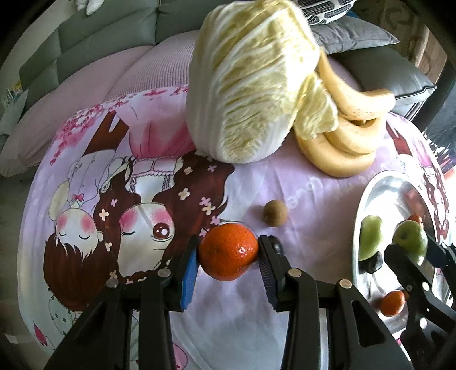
Is the round orange mandarin under 7.2 centimetres wide? Reply YES or NO. Answer: YES
Locate the round orange mandarin first; is the pink cartoon-print cloth near <299, 182> on its left or right side in the image? Answer: right
Toward the round orange mandarin in the image: is the pink cartoon-print cloth near <299, 182> moved up or down? Answer: down
is the round orange mandarin farther from the camera than the pink cartoon-print cloth near <299, 182> or closer? one word please Answer: closer
